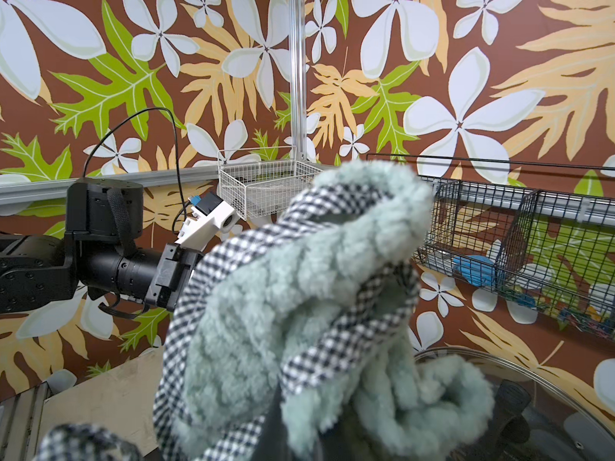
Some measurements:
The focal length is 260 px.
what is distance of point column 173, row 166 to the camera
Use centimeters. Format: JSON
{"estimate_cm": 62.6}
Is point column 525, row 188 nearer to the point the photo was taken from than point column 342, row 191? Format: JSON
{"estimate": false}
I want the one farther from the camera, point column 48, row 367 or point column 463, row 47. Format: JSON
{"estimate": "point column 48, row 367"}
From the camera, how far is point column 541, row 218, in centimeters? Format: JSON
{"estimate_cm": 43.8}
How far from point column 173, row 166 is point column 525, row 188, in centimeters? Format: JSON
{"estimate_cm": 71.4}
